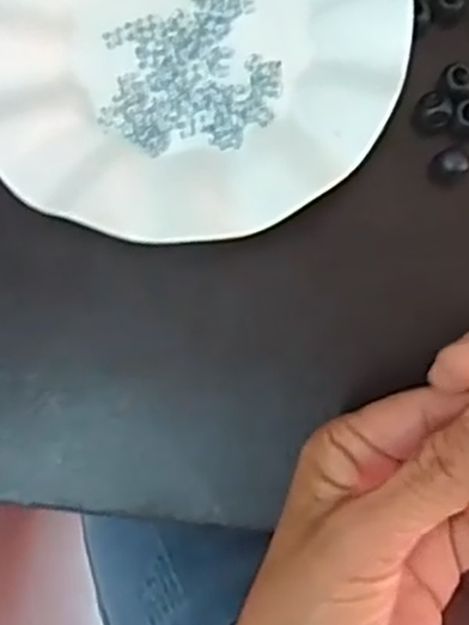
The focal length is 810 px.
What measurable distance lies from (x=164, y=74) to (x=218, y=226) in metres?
0.074

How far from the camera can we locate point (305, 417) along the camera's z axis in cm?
33.4

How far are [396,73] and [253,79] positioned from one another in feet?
0.204

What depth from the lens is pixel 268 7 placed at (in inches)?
13.53

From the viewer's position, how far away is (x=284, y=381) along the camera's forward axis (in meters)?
0.334

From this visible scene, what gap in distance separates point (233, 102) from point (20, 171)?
0.301 ft

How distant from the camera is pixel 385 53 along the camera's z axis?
32.6 centimetres

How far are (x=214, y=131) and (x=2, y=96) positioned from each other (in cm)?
8.9

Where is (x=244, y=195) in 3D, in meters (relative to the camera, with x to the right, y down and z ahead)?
(0.004, -0.049, 0.332)

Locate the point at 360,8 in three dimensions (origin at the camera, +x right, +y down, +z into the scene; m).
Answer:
(0.054, -0.130, 0.331)

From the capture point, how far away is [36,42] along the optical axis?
1.133 feet

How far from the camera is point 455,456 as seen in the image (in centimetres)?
23.7

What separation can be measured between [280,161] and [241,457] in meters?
0.120

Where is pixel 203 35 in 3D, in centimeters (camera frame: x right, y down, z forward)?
(-1.4, -12.2, 34.6)

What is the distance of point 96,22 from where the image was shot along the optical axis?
1.142ft

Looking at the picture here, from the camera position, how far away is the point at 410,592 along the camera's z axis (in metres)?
0.286

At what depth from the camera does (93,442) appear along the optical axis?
0.339 meters
